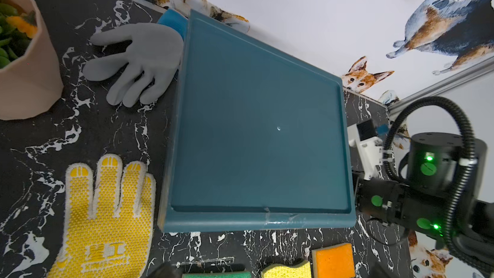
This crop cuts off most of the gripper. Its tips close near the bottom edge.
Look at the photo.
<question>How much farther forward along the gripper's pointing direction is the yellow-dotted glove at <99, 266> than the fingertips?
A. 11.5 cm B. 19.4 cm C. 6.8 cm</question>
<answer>A</answer>
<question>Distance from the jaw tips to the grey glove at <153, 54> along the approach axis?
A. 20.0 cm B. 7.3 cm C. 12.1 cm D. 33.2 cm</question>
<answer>D</answer>
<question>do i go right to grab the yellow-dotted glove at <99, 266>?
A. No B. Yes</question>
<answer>A</answer>
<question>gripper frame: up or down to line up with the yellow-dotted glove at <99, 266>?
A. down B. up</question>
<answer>A</answer>
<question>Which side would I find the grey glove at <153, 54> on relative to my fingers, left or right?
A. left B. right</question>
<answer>A</answer>
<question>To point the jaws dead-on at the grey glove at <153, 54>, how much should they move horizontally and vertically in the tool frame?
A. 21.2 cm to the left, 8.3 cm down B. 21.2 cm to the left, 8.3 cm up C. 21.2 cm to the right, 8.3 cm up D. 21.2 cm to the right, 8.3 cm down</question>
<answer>B</answer>
